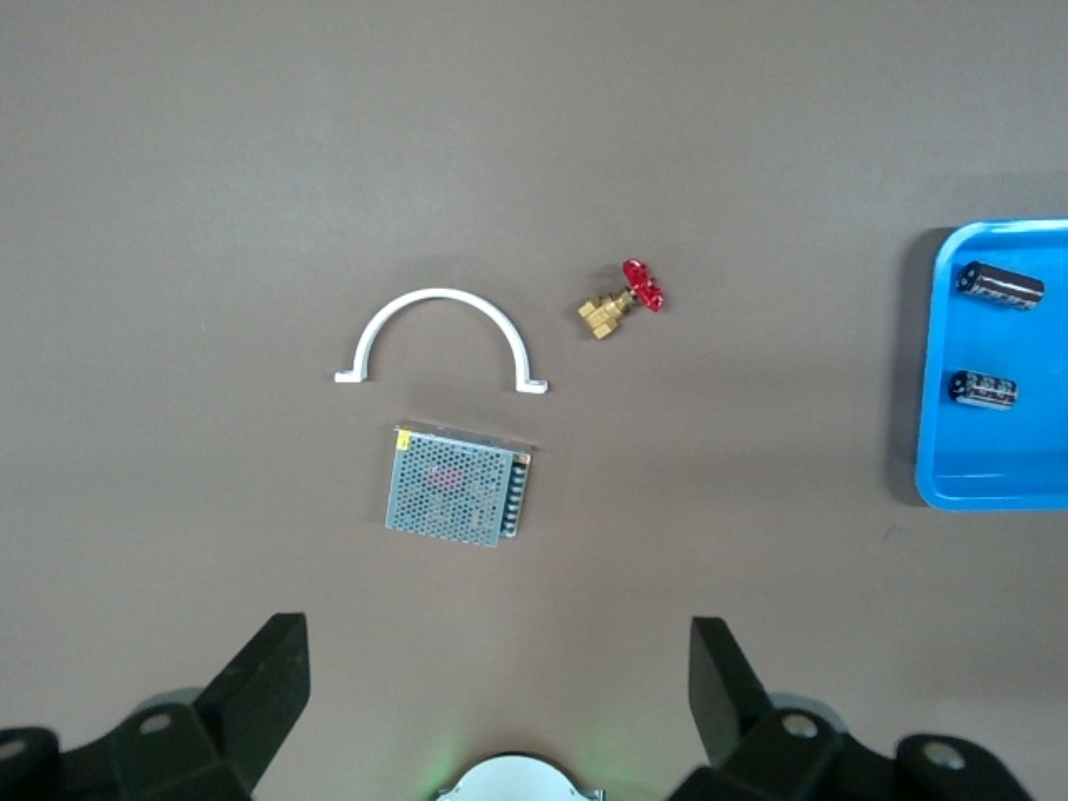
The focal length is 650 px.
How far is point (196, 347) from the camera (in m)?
0.630
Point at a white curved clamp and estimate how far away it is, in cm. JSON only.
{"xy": [528, 384], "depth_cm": 60.1}
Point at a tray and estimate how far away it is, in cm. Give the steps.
Location: (980, 458)
Opposite edges: (992, 221), (992, 509)
Span in pixels = 509 - 221 = 288 px
Real span ≈ 26.2 cm
Depth = focal length · real span / span in pixels = 650 · 26.2 / 288 = 59.1 cm
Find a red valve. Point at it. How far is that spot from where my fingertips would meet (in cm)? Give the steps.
Where the fingertips would meet: pixel (498, 652), depth ≈ 16.4 cm
Red valve: pixel (643, 284), depth ≈ 56.2 cm
Forward = object depth - fingertip depth = 56.2 - 16.4 = 39.8 cm
Right of the fingertips ≈ 10.0 cm
Down from the fingertips ≈ -16.9 cm
Straight-line distance = √(forward² + right² + down²) = √(39.8² + 10.0² + (-16.9)²) = 44.4 cm
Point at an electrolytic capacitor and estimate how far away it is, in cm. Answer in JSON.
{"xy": [970, 387], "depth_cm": 58.1}
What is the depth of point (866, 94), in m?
0.563
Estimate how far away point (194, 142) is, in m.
0.592
